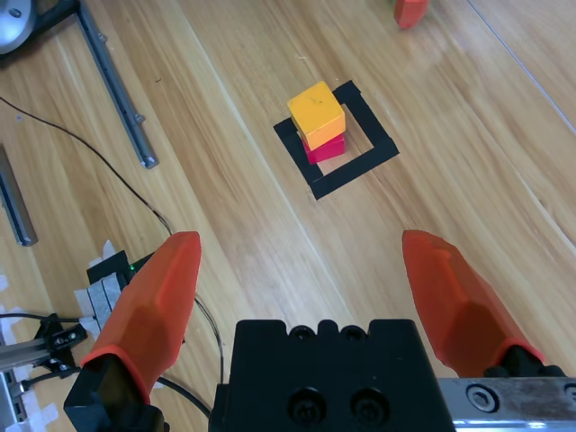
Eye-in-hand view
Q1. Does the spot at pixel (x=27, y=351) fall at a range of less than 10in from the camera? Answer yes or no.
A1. No

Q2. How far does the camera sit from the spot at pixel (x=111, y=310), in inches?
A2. 15.4in

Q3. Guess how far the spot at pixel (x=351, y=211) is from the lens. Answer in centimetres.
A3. 37.8cm

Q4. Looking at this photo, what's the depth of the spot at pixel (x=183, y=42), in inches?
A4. 17.6in

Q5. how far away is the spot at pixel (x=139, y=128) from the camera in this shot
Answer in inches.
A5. 16.9in

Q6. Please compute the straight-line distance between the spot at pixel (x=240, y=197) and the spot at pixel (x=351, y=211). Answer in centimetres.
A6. 12.5cm

